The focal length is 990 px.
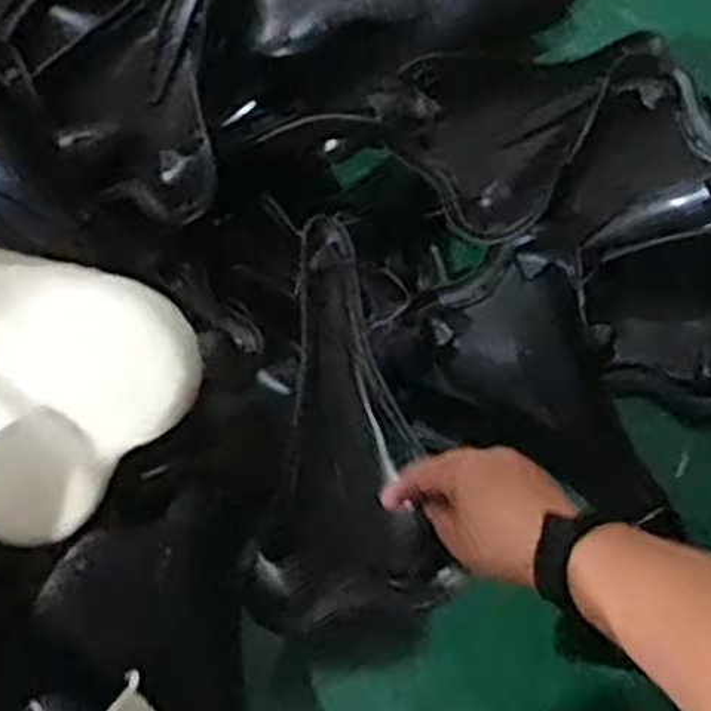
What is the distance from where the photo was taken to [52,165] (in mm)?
625

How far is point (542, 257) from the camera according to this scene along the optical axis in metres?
0.69

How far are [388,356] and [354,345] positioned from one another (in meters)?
0.08

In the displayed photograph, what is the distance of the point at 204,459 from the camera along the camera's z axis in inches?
24.19

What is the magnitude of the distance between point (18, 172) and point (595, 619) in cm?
43.1

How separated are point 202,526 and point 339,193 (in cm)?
26.7

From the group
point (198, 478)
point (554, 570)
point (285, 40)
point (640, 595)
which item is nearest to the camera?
point (640, 595)

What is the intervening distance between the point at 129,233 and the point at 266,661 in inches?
11.71

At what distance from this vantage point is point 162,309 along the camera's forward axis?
1.860 ft

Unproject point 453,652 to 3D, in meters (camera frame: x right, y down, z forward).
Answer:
(0.068, 0.203, 0.682)

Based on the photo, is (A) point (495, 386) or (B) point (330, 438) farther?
(A) point (495, 386)

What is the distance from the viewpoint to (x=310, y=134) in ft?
2.34

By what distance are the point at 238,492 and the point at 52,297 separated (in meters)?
0.16

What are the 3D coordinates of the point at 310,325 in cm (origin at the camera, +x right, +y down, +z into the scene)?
(-2.8, -1.9, 64.4)

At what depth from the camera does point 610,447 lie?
69.5 centimetres

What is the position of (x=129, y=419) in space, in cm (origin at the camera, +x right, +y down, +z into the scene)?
(-12.6, 3.5, 56.3)

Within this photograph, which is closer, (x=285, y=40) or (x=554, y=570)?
(x=554, y=570)

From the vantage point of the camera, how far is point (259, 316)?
2.194 ft

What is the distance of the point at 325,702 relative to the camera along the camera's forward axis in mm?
673

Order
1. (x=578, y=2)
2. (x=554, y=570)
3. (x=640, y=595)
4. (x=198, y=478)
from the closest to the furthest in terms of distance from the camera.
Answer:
(x=640, y=595) → (x=554, y=570) → (x=198, y=478) → (x=578, y=2)

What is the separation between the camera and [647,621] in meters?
0.45

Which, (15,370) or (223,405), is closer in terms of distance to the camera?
(15,370)
